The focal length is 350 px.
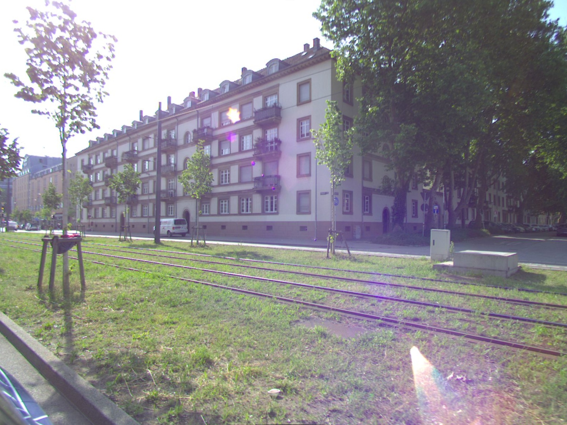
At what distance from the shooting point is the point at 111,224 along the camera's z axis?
5929 cm

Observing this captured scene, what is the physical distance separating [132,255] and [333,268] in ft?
34.6

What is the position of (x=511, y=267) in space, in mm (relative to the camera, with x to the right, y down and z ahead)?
(6182, 1455, 9445)

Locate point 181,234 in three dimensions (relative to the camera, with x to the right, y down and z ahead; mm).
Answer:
(-10877, 2269, 37926)

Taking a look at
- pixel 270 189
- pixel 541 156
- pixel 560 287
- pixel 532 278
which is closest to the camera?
pixel 560 287

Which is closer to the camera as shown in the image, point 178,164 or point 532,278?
point 532,278

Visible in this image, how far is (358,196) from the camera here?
31771 mm

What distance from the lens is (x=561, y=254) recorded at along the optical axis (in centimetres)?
1795

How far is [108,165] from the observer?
193 ft

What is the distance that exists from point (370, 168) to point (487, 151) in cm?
1707

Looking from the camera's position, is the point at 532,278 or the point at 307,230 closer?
the point at 532,278

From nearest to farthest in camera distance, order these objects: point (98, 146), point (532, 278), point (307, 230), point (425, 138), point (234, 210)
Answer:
point (532, 278) → point (425, 138) → point (307, 230) → point (234, 210) → point (98, 146)

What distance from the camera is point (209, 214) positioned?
4103 cm

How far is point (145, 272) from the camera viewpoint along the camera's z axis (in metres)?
11.2

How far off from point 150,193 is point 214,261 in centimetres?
3918

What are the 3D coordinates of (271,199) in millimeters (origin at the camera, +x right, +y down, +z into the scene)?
(-1158, -1290, 35781)

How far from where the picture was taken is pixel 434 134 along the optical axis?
23367 mm

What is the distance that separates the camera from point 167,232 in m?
38.1

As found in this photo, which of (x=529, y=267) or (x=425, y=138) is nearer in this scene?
(x=529, y=267)

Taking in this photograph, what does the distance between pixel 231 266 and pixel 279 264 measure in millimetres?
1794

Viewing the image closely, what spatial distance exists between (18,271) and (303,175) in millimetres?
22829

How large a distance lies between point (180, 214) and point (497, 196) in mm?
61856

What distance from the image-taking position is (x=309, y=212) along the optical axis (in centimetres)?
3015
